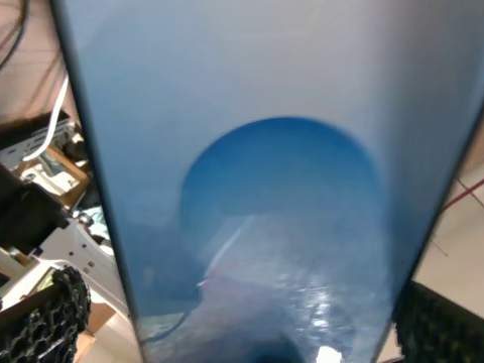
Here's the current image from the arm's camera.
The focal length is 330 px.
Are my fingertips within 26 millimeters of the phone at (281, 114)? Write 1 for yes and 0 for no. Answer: 0
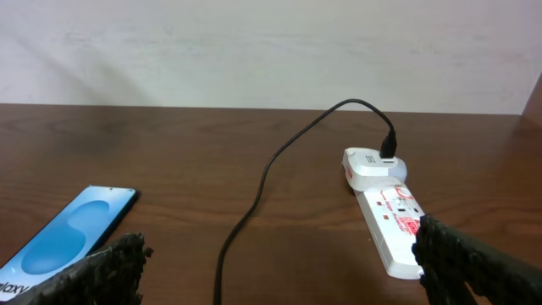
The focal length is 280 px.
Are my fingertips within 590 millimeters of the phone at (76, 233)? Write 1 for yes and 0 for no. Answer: 1
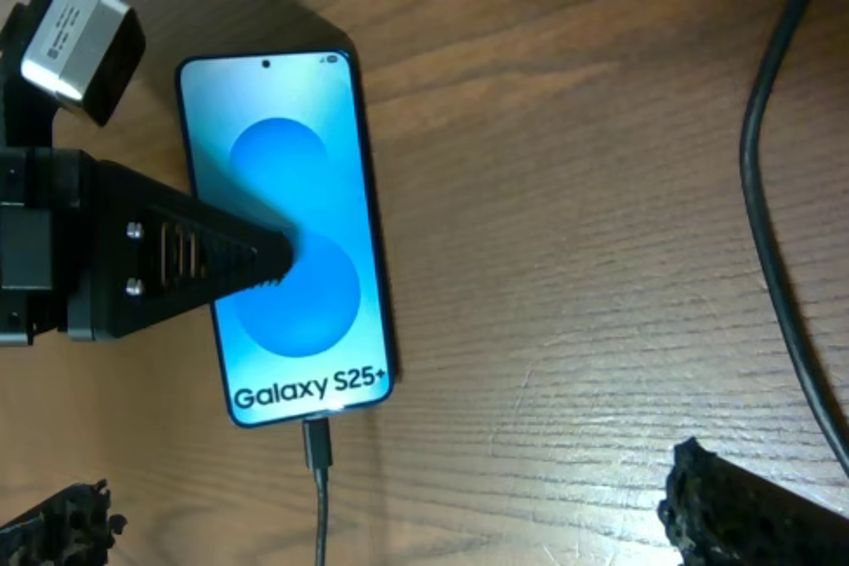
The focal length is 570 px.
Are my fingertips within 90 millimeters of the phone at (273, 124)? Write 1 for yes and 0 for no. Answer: 0
